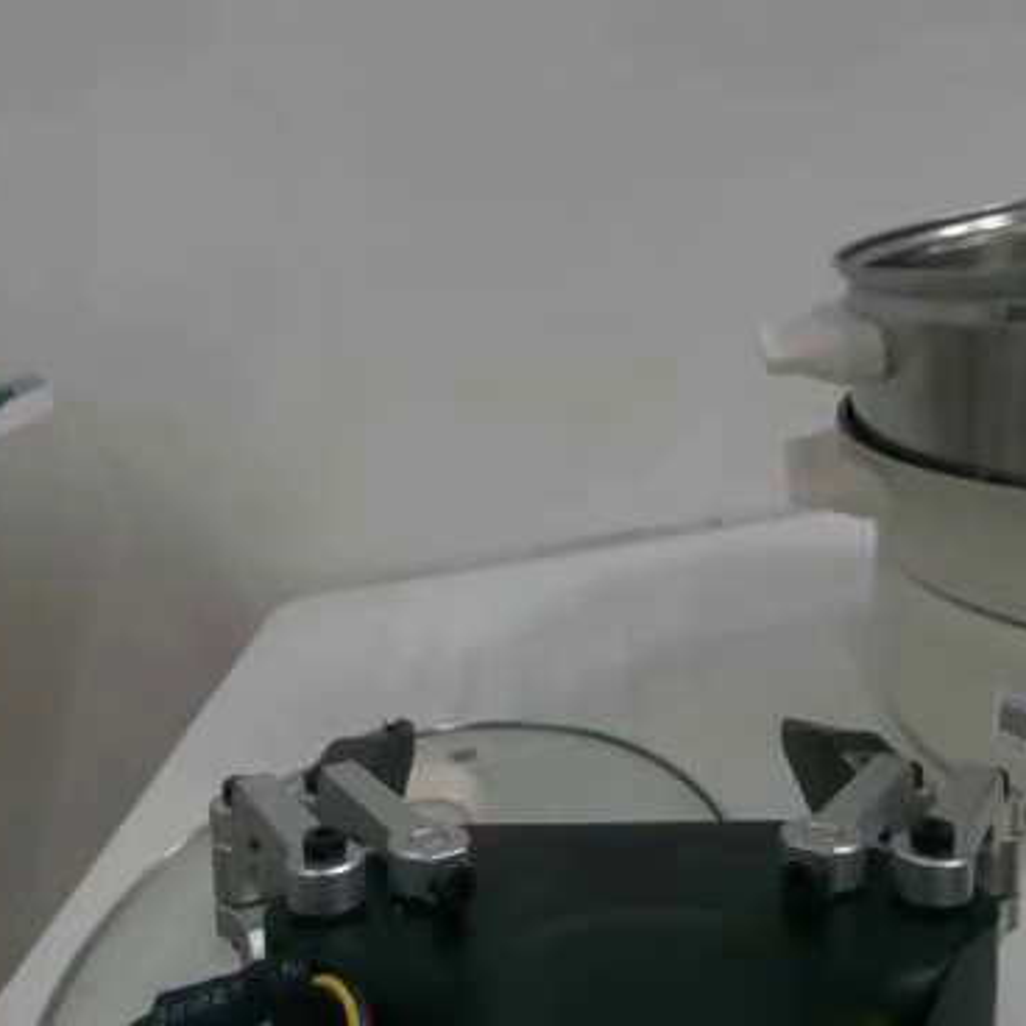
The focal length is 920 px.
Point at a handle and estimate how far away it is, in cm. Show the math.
Position in the image: (826, 347)
Edge pixels: (767, 364), (878, 336)
Apparent size = √((878 - 767)² + (364 - 336)²) = 114 px
Physical size ≈ 4.3 cm
Depth = focal length · physical size / apparent size = 920 · 4.3 / 114 = 34.7 cm
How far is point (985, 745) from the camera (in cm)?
35.9
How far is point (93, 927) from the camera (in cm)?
41.0
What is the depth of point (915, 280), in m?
0.32
